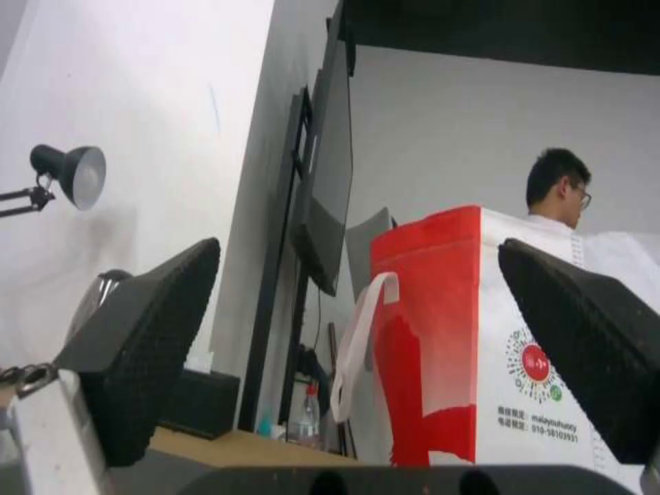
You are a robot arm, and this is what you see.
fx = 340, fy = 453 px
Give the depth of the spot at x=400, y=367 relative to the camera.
Approx. 31 cm
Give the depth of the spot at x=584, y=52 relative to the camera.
Approx. 283 cm
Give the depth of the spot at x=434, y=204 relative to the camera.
Approx. 285 cm
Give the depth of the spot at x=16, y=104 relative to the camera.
Approx. 107 cm
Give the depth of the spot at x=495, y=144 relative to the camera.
Approx. 285 cm
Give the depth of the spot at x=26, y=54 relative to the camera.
Approx. 108 cm
